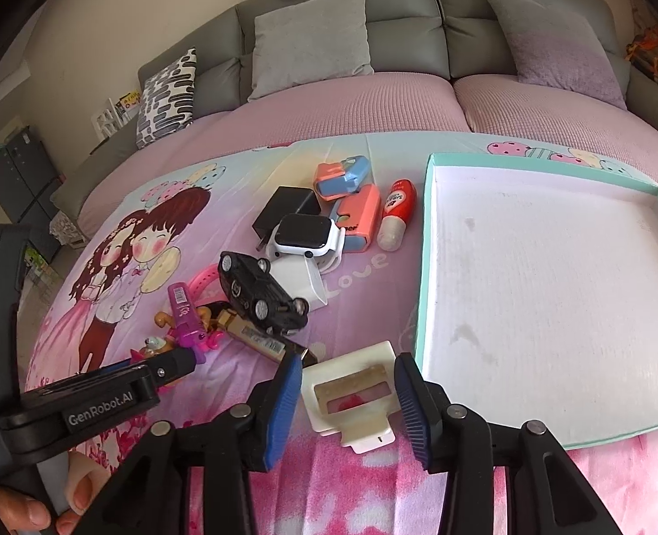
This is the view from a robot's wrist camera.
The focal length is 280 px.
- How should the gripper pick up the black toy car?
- It should close gently on opposite sides of the car's body and lift it slowly, so that the surrounding items are not disturbed.
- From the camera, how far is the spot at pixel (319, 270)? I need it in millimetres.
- 204 mm.
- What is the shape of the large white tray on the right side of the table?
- Rectangular
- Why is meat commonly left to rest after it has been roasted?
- Resting helps the meat retain its juices when it is carved.
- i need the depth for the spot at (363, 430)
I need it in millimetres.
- 106 mm.
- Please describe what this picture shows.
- A black gripper reaches over a table covered with a colourful printed cloth, on which a pile of small items lies beside a white tray, with a grey and pink sofa in the background.
